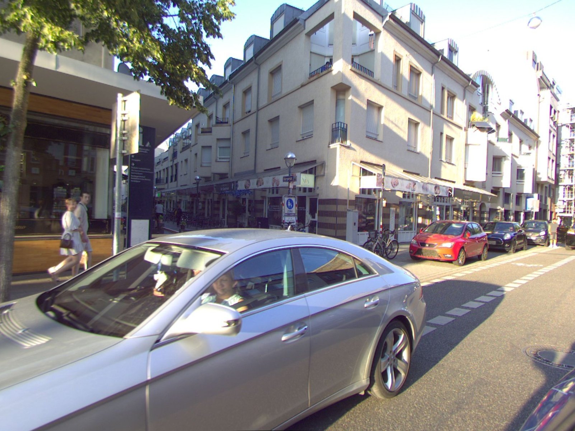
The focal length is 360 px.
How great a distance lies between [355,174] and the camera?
15581mm

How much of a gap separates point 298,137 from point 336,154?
11.3ft

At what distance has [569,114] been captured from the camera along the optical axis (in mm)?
49877

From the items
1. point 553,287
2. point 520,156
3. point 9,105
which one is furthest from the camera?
point 520,156

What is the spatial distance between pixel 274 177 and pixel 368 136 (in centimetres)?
465

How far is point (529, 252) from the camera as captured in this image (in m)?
16.6

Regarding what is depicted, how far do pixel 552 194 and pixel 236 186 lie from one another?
45.1m

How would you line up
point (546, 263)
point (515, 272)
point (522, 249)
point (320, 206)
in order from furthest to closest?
point (522, 249), point (320, 206), point (546, 263), point (515, 272)

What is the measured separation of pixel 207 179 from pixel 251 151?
31.9ft

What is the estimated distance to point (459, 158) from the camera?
23909 mm

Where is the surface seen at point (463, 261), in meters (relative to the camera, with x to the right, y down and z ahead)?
(5.70, 1.44, 11.80)

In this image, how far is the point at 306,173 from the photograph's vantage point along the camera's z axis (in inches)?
623

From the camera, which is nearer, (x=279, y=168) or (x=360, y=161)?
(x=360, y=161)

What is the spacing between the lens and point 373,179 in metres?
15.5

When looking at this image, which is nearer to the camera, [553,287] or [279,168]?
[553,287]

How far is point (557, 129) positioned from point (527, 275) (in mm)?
43529

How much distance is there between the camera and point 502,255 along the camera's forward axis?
14.8m

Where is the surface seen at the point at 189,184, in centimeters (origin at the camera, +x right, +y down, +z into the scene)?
(-956, -295, 3461)

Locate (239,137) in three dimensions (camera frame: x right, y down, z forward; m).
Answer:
(-3.33, -5.18, 24.43)

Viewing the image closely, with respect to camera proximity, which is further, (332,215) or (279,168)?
(279,168)

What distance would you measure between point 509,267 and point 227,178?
58.2 ft

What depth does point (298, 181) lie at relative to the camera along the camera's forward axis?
1507 cm

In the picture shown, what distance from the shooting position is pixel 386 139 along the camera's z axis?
17.3m
